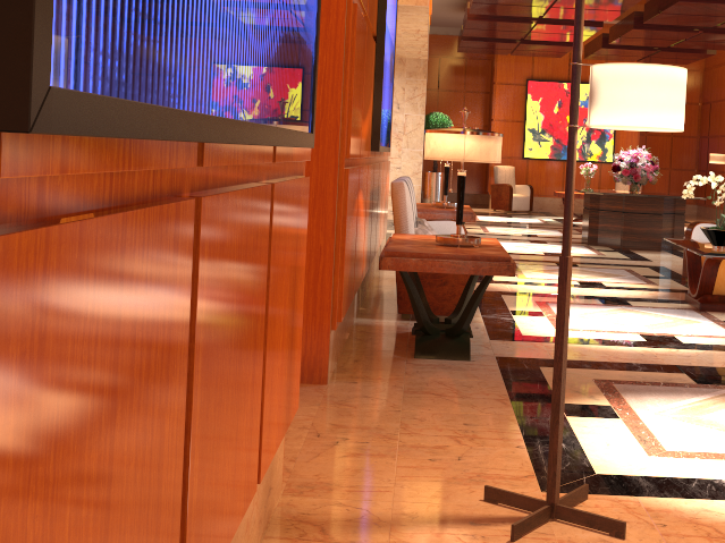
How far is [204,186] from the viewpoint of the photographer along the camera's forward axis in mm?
1815

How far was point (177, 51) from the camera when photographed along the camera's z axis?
1262mm

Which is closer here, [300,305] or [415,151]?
[300,305]

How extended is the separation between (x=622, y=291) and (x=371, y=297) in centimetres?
242

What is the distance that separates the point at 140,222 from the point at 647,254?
1187cm

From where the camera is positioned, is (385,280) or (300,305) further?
(385,280)

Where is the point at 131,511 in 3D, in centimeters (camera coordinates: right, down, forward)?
(-31, 32, 141)

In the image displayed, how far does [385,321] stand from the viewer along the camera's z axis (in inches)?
267

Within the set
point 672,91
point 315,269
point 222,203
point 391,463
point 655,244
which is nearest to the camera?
point 222,203

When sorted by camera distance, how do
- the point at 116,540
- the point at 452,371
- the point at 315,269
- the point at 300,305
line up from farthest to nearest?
the point at 452,371 → the point at 315,269 → the point at 300,305 → the point at 116,540

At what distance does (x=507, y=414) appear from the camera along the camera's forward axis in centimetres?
448

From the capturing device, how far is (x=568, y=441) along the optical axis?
4082 mm

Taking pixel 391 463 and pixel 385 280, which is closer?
pixel 391 463

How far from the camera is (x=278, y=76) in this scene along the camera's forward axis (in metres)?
2.10

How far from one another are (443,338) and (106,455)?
4516 millimetres

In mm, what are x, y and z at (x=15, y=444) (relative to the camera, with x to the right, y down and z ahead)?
(-322, 160, 989)

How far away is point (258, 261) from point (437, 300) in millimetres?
4539

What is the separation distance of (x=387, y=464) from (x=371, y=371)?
5.04 ft

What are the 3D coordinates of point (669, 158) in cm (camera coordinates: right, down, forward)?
(736, -270, 2349)

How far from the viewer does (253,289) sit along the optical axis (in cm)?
228

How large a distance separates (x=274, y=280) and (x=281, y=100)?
0.58 metres

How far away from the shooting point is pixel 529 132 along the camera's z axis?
21.4m

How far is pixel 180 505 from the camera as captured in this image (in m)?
1.71
